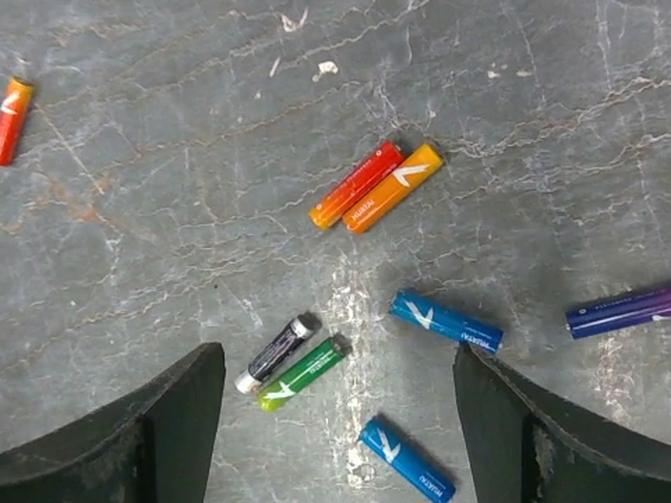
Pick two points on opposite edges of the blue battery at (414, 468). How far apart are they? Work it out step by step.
Actual size: about 4.2 cm
Edges: (365, 425), (449, 500)
Apparent size = sqrt((449 - 365)^2 + (500 - 425)^2) = 113 px
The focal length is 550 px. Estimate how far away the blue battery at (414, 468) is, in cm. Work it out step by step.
Depth = focal length * actual size / apparent size = 550 * 4.2 / 113 = 20.4 cm
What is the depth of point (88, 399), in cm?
27.1
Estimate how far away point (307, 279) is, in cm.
22.7
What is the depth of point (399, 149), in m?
0.203
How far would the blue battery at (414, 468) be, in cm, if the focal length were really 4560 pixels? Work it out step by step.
Depth = focal length * actual size / apparent size = 4560 * 4.2 / 113 = 169.5 cm
